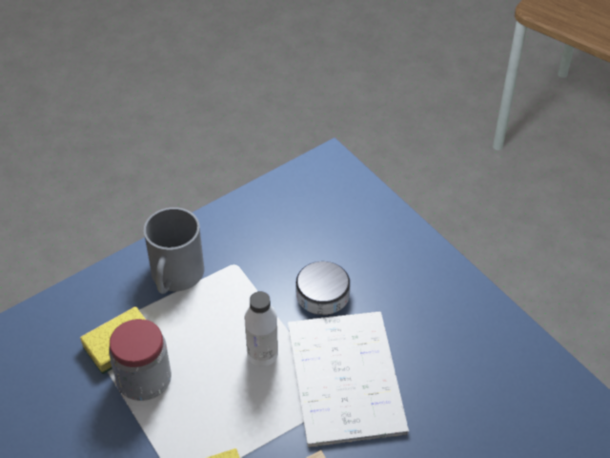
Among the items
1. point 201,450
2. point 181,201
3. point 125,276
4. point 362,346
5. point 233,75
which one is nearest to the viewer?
point 201,450

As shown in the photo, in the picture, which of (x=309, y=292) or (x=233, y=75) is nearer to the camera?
(x=309, y=292)

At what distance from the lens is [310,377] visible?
1.525 metres

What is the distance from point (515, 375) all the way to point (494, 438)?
0.114 metres

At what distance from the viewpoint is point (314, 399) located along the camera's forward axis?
150.0 centimetres

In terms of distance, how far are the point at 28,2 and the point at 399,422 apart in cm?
232.2

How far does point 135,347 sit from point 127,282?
224 millimetres

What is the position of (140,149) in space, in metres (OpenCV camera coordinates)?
(-0.454, -0.220, 2.878)

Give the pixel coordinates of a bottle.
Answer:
(261, 330)

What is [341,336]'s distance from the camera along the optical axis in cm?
157.3

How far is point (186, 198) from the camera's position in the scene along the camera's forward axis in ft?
9.040

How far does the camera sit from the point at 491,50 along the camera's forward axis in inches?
124.34

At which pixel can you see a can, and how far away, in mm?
[322,287], 1602 mm

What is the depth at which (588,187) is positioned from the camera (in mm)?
2783

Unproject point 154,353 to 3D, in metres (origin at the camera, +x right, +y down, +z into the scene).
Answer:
(-0.208, 0.172, 1.444)

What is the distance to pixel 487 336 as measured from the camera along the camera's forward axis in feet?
5.201

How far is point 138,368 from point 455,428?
455 mm

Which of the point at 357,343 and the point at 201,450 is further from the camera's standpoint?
the point at 357,343

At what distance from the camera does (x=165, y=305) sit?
1.621 m
